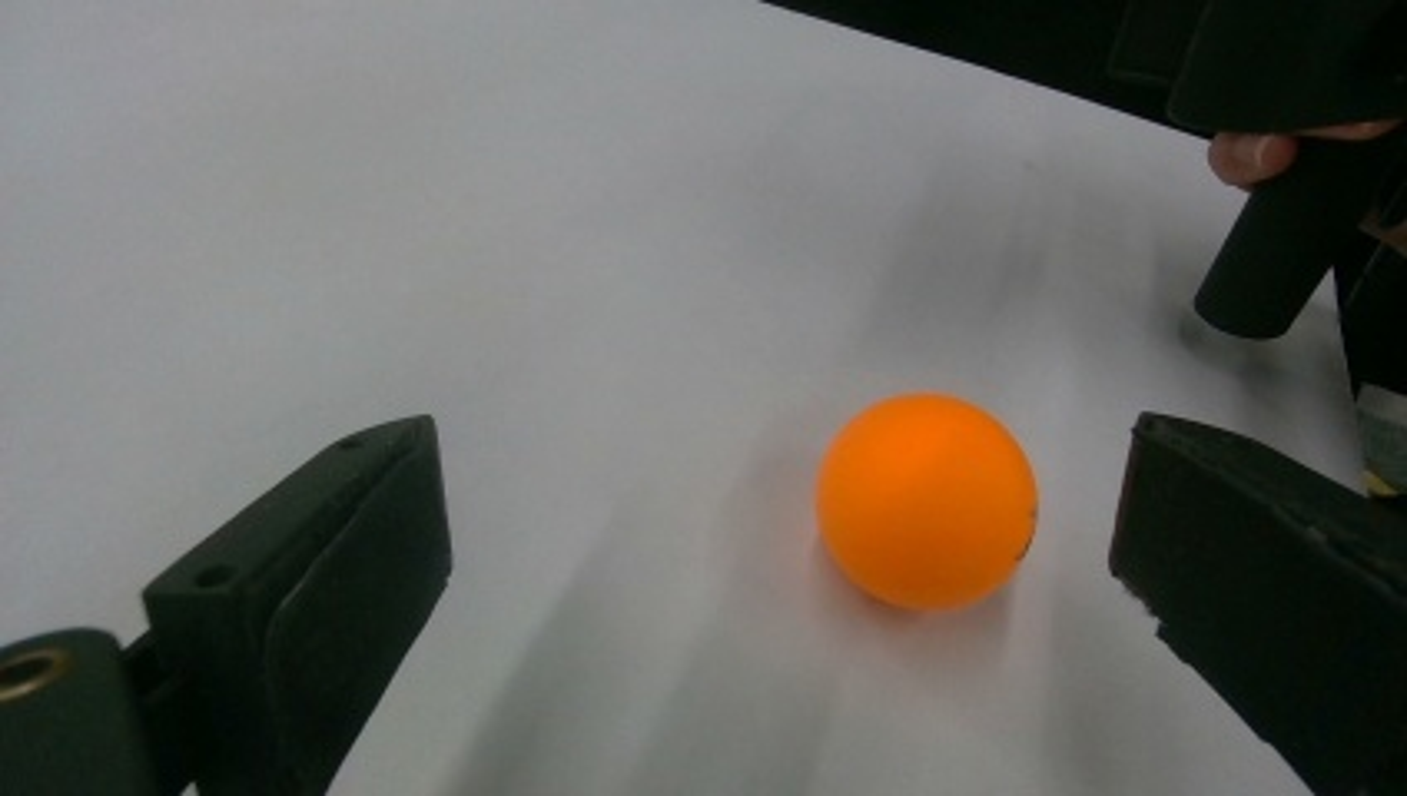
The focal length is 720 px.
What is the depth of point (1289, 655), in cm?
6.0
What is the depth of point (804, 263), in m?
0.22
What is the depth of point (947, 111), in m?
0.31
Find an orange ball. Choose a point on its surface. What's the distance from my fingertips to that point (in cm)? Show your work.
Where the fingertips would meet: pixel (765, 445), depth ≈ 11.4 cm
Orange ball: pixel (924, 489), depth ≈ 12.3 cm
Forward = object depth - fingertip depth = 12.3 - 11.4 = 0.9 cm
Right of the fingertips ≈ 2.8 cm
Down from the fingertips ≈ 0.8 cm
Total distance = sqrt(forward^2 + right^2 + down^2) = sqrt(0.9^2 + 2.8^2 + 0.8^2) = 3.0 cm
